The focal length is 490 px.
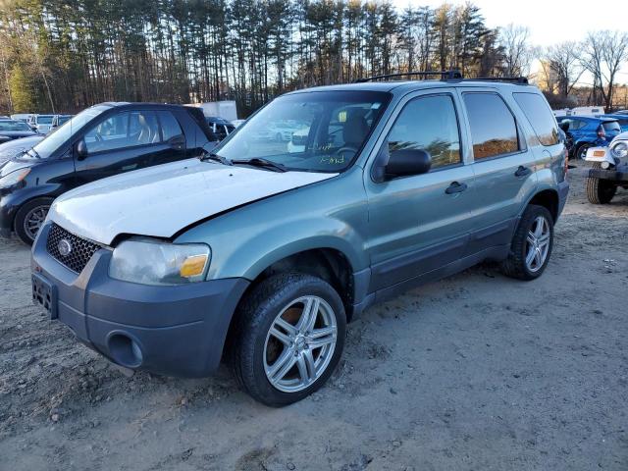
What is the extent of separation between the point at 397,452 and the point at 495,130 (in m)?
2.84

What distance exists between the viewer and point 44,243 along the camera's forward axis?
2.99 metres

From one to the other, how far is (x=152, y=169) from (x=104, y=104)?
3443 millimetres

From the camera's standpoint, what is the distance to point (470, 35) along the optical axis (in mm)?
58656

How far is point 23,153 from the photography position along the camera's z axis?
6.61m

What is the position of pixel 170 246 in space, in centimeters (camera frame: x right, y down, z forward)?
(-68, 5, 231)

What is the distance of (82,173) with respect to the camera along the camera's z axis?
6191 millimetres

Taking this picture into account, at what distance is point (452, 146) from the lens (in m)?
3.72

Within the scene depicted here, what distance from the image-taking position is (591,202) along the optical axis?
9211 mm

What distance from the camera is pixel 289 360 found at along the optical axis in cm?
278

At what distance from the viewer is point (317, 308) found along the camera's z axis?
2.85m

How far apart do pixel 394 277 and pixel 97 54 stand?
5769 cm

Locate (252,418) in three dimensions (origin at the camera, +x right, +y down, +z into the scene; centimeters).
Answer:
(-34, 102, 271)

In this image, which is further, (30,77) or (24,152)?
(30,77)

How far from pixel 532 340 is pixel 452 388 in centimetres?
100

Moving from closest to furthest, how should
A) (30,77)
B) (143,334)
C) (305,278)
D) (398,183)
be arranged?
1. (143,334)
2. (305,278)
3. (398,183)
4. (30,77)

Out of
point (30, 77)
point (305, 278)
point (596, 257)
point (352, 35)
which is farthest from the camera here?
point (352, 35)

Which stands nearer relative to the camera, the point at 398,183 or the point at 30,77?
the point at 398,183

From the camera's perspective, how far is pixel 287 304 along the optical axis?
2.65 metres

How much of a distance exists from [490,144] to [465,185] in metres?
0.59

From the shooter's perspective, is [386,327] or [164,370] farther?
[386,327]

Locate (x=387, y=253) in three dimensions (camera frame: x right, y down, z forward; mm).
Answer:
(481, 120, 3213)

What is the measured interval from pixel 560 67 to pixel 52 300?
83.4m
